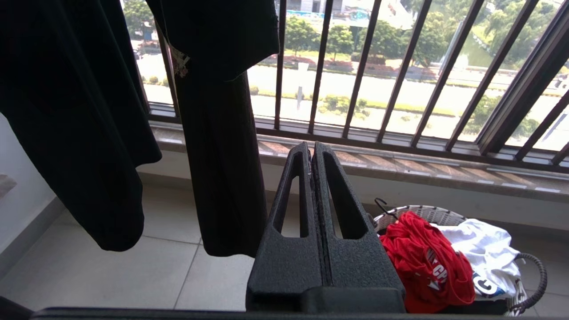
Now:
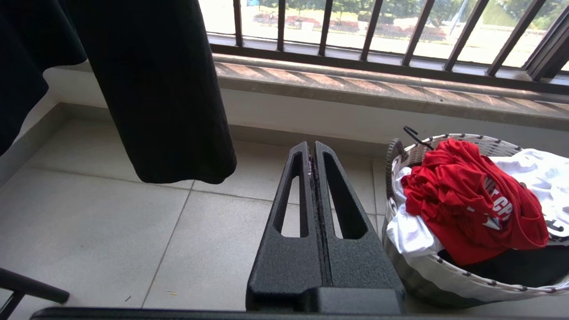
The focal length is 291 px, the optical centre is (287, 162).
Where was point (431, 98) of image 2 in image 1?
[401, 169]
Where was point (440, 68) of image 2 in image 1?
[407, 144]
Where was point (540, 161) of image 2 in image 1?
[478, 230]
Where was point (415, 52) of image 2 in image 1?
[387, 129]
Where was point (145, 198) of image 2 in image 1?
[159, 252]
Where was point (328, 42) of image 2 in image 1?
[316, 119]
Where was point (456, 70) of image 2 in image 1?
[420, 146]
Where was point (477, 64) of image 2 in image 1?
[437, 139]
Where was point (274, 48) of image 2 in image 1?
[272, 127]
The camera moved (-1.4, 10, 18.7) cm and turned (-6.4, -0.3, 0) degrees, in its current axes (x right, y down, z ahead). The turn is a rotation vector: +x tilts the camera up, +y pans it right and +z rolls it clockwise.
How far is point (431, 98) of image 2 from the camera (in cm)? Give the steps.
Match in image 1: (401, 169)
Lens distortion: small
Corrected for the turn = (401, 169) rotated by (6.4, 0.3, 0) degrees = (403, 136)
Shift in y = 136 - 98 = 38 px
Pixels from centre = 136 - 162 = -26 px
Depth = (focal length · move down - pixels from centre · move ahead) / shift = (291 · 10 - (-26) · 18.7) / 38 = (2910 - (-486.2)) / 38 = 3396.2 / 38 = 89.4 cm
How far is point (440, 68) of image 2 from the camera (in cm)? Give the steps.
Match in image 1: (407, 144)
Lens distortion: small
Corrected for the turn = (407, 144) rotated by (6.4, 0.3, 0) degrees = (410, 111)
Shift in y = 111 - 68 = 43 px
Pixels from centre = 111 - 162 = -51 px
Depth = (focal length · move down - pixels from centre · move ahead) / shift = (291 · 10 - (-51) · 18.7) / 43 = (2910 - (-953.7)) / 43 = 3863.7 / 43 = 89.9 cm
